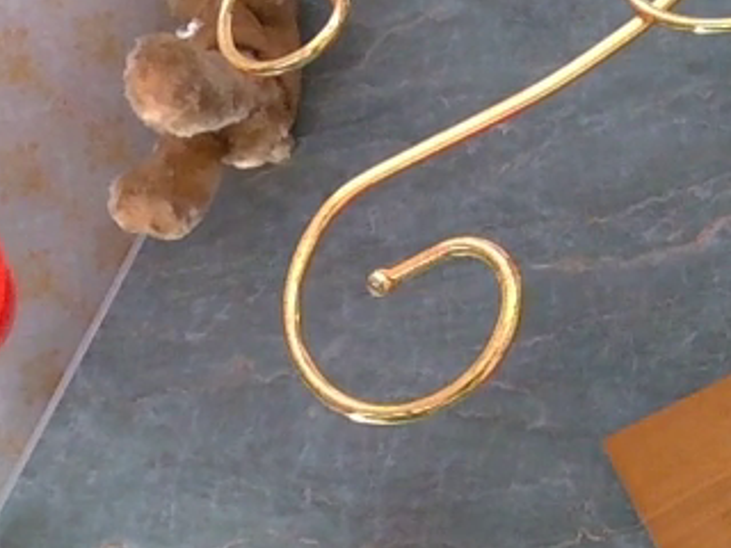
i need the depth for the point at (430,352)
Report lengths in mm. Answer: 570 mm.
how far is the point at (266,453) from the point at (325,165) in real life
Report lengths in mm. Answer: 234 mm.
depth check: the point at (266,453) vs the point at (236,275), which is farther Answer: The point at (236,275).
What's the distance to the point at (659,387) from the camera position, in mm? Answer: 492 mm.
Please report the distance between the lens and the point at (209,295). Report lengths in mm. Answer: 693 mm.
